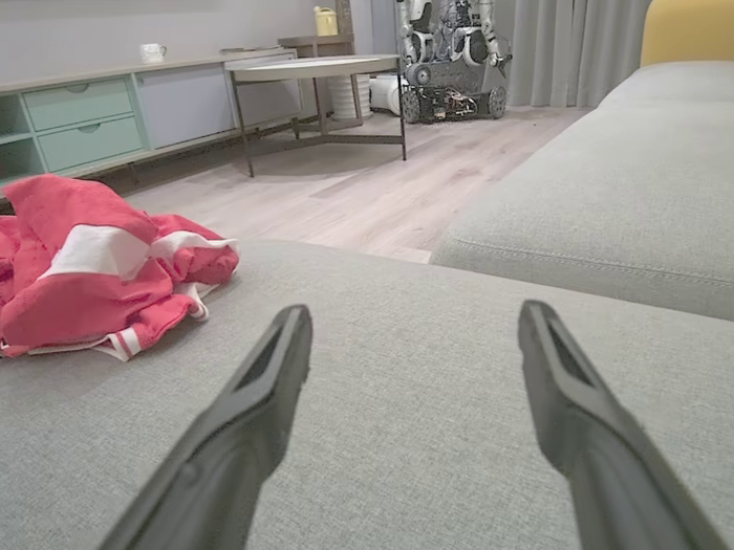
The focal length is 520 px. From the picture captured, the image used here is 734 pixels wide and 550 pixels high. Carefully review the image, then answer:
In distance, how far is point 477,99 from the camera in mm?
3326

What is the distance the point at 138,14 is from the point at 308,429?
2.772 metres

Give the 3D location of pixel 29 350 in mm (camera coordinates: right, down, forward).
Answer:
(-264, 60, 422)

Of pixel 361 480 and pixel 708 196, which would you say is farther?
pixel 708 196

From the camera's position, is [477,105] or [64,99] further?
[477,105]

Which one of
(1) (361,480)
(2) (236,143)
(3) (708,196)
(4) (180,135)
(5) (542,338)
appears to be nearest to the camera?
(5) (542,338)

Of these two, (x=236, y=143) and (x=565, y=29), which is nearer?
(x=236, y=143)

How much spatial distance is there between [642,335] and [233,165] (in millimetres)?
2549

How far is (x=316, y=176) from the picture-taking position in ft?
7.667

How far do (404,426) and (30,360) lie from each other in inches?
12.60

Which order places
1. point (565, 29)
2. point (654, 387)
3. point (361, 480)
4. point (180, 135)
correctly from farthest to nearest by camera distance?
point (565, 29) > point (180, 135) > point (654, 387) > point (361, 480)

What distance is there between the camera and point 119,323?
0.405m

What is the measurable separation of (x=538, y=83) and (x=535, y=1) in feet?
1.744

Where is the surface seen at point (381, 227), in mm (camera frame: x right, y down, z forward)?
(47, -154, 1689)

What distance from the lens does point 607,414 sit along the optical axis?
0.247ft

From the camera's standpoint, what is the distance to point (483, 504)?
240 mm

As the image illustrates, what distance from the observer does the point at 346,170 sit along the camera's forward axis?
7.874 feet

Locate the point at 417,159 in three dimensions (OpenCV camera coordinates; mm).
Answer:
(246, -557, 2485)

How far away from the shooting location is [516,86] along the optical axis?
3718mm

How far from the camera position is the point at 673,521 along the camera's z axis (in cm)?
5.9

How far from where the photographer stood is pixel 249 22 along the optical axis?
10.075 feet

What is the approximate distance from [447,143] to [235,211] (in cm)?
128.8

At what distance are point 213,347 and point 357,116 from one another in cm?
326.5
